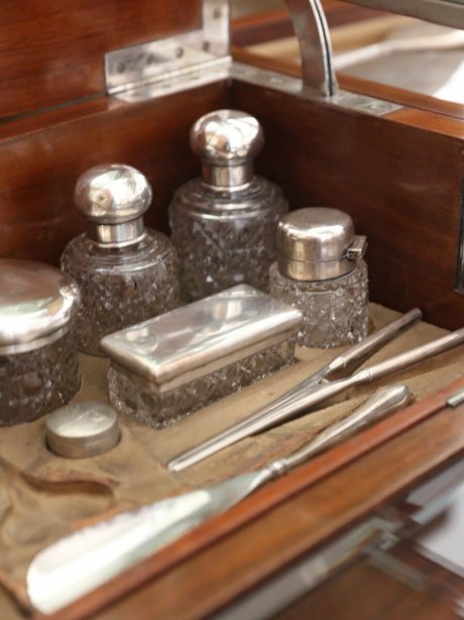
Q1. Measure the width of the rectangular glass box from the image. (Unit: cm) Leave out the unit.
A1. 5.1

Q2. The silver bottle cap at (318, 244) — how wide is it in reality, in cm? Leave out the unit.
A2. 4.8

